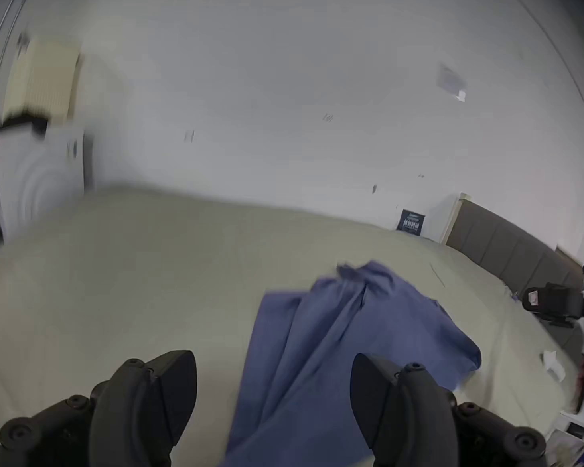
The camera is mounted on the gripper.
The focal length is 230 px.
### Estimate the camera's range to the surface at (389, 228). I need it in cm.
Somewhere near 127.1 centimeters.

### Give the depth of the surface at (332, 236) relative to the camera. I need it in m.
Looks like 0.849 meters.

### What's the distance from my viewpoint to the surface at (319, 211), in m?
Its depth is about 1.194 meters.

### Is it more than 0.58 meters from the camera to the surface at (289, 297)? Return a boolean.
false

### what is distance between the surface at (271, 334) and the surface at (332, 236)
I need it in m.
It's about 0.562 meters.

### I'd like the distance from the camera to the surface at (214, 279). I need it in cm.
Looks like 45.5 centimeters.

